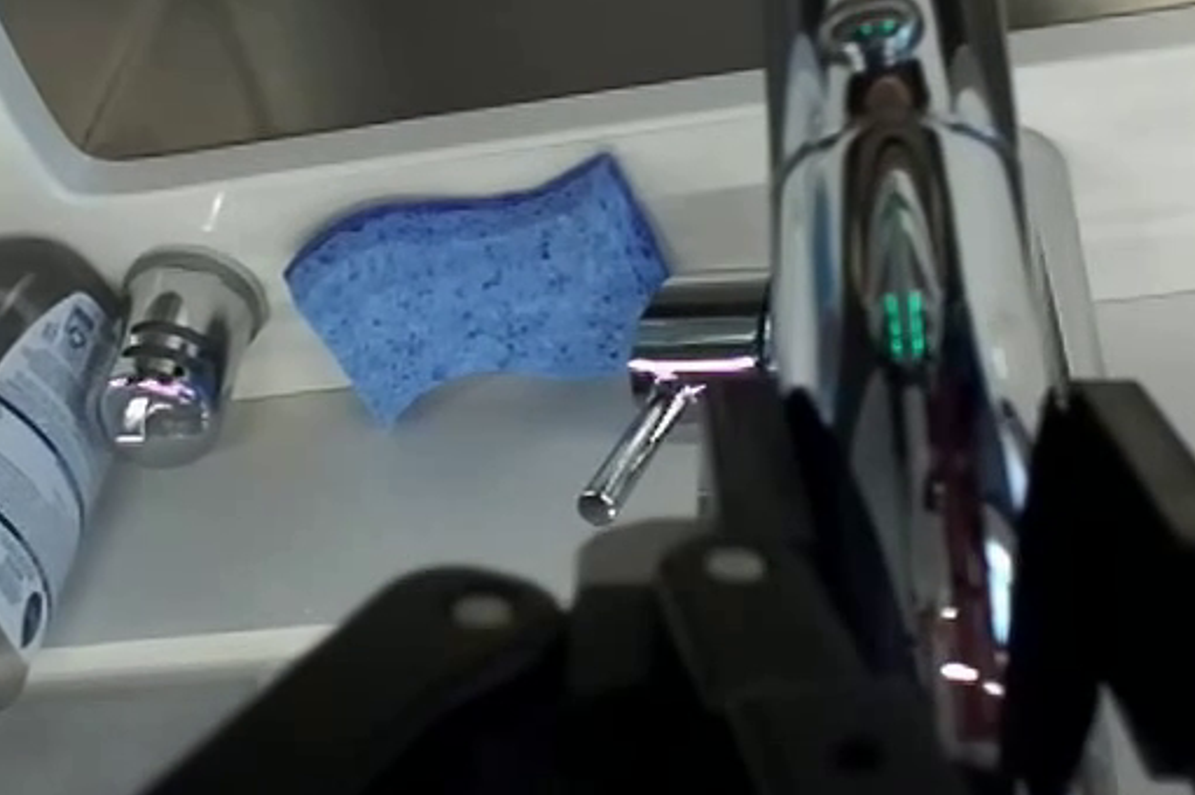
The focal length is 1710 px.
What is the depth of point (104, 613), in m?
0.530
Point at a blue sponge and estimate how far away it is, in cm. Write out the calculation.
Position in the image: (494, 284)
Endpoints: (317, 330), (661, 253)
Size in pixels = √((661 − 317)² + (330 − 253)²) = 353 px
Real size ≈ 11.0 cm
Distance from the camera = focal length × real size ÷ size in pixels = 1710 × 11.0 ÷ 353 = 53.3 cm
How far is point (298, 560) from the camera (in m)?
0.531
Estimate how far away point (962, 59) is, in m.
0.195
